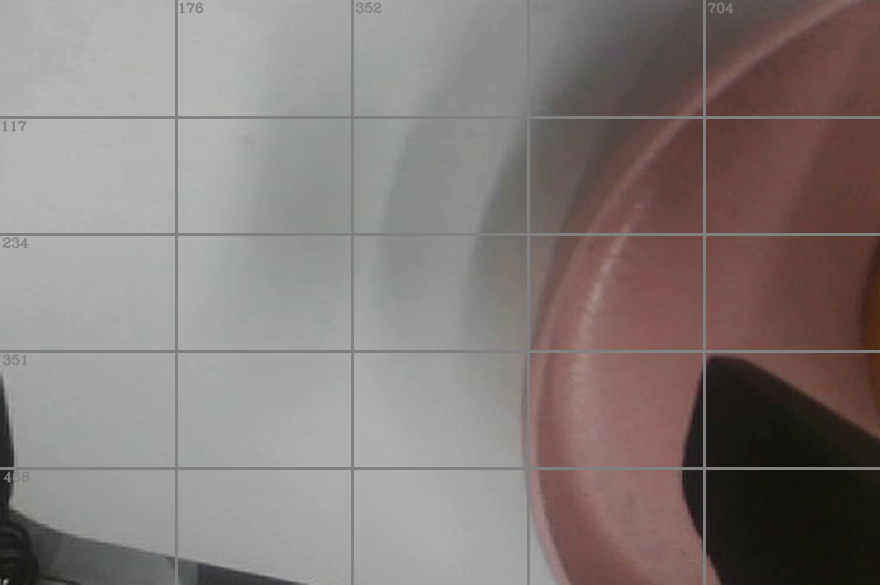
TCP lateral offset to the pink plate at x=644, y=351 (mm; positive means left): -77
